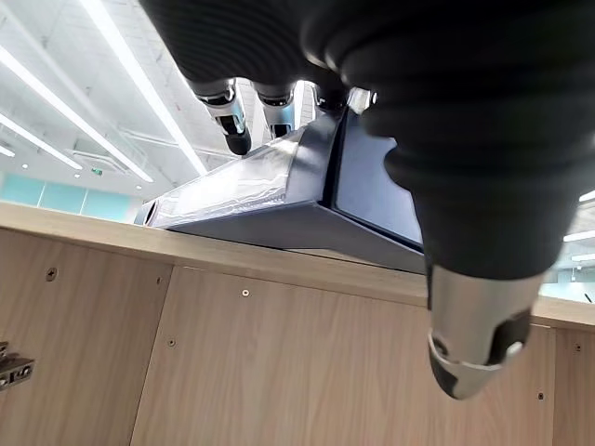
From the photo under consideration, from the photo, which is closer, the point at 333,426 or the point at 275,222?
the point at 275,222

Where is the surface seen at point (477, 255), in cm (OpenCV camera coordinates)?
(3.8, 0.4, 6.3)

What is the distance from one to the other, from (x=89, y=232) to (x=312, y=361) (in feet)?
1.140

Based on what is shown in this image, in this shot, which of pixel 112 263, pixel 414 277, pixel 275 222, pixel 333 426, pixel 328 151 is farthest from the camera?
pixel 333 426

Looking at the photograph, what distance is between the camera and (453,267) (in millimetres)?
68

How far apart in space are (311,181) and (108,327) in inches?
13.11

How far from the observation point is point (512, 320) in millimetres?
70

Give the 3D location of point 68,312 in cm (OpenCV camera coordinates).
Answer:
(-21.7, 6.8, 26.7)

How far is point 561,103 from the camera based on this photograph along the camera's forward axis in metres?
0.046

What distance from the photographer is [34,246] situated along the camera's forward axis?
0.224 m

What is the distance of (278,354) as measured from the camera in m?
0.441

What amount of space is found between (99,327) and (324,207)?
0.326 meters

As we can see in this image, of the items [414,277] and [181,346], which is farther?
[181,346]

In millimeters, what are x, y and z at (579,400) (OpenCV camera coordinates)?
(361, 211, 372)

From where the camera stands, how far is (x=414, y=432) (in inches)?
17.18

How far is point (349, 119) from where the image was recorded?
0.114m

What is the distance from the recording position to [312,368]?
440 mm

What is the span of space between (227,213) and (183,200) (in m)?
0.067

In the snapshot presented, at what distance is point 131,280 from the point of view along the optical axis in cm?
35.5

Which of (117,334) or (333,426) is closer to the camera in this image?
(117,334)

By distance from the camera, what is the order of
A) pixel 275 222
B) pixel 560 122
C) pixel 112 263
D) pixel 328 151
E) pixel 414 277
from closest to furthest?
pixel 560 122 → pixel 328 151 → pixel 275 222 → pixel 414 277 → pixel 112 263

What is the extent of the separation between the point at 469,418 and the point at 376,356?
0.169 metres

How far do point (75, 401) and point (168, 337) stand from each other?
0.148 m
